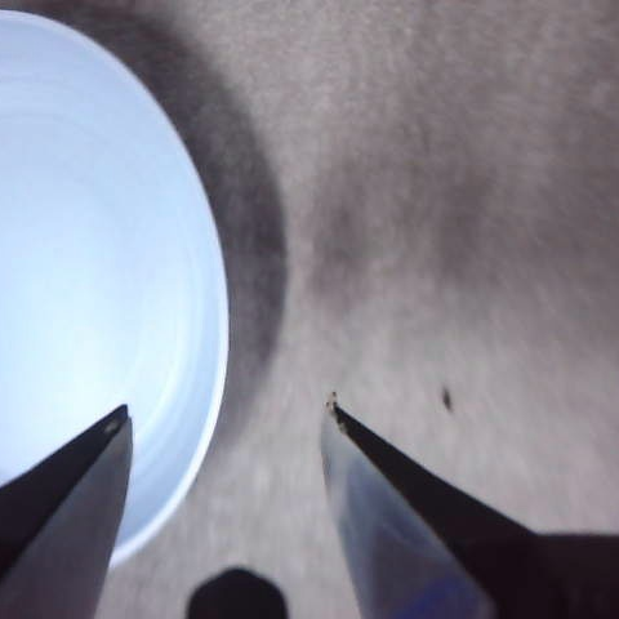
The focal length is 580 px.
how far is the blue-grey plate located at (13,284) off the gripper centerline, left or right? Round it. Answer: 9 centimeters to the left
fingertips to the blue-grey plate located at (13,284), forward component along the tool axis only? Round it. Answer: around 12 centimeters
